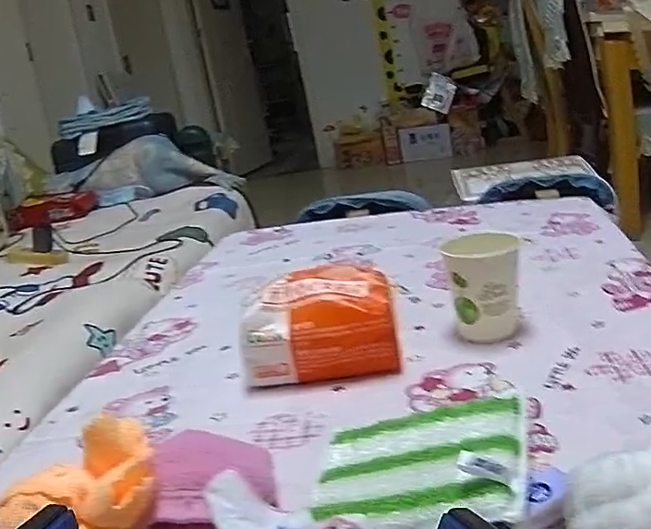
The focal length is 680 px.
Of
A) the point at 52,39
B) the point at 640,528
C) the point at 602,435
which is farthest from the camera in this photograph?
the point at 52,39

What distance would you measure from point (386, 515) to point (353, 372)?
203mm

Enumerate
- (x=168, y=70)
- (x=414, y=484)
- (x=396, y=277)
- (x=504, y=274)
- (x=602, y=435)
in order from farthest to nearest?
1. (x=168, y=70)
2. (x=396, y=277)
3. (x=504, y=274)
4. (x=602, y=435)
5. (x=414, y=484)

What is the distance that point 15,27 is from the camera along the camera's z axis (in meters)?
2.74

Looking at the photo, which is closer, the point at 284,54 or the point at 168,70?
the point at 168,70

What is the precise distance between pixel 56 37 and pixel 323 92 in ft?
5.85

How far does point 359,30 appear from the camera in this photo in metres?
4.00

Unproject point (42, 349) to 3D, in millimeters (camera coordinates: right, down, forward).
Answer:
(-403, 116, 921)

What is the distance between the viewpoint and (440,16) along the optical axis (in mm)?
3915

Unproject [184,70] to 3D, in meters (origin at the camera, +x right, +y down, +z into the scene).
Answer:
(-0.840, -1.204, 4.047)

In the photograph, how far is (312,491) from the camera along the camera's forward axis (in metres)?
0.38

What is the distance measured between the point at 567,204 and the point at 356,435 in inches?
25.85

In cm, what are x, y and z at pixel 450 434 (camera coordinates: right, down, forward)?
(6.4, 8.4, 33.5)

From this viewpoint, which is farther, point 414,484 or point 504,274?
point 504,274

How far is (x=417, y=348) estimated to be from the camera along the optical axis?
54.8cm

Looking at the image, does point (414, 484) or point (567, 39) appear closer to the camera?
point (414, 484)

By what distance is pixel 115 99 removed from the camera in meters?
3.17

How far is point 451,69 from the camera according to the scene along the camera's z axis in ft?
12.77

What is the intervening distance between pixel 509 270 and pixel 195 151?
1.59 meters

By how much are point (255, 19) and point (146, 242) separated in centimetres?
377.7

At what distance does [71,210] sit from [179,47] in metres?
2.48

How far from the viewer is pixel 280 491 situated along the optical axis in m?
0.39

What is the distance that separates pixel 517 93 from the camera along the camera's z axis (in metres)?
3.92
